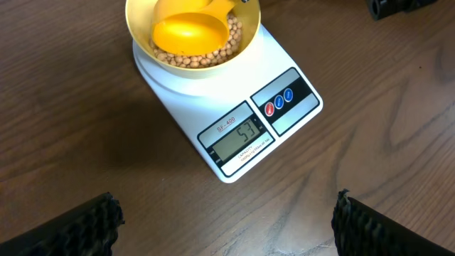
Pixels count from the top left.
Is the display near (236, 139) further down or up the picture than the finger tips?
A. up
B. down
A
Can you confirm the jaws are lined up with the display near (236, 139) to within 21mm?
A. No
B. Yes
A
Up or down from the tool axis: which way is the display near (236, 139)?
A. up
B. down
B
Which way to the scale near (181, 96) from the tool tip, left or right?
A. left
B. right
A
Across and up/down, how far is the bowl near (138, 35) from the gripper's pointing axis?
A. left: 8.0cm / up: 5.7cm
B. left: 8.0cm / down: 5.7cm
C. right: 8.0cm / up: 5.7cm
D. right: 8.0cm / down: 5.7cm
A
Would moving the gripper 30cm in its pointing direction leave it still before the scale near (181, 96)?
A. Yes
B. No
B
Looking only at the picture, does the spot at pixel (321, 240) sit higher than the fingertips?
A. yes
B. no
B
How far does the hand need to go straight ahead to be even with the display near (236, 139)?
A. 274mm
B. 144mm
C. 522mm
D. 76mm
B
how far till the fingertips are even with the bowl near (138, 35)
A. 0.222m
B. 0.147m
B
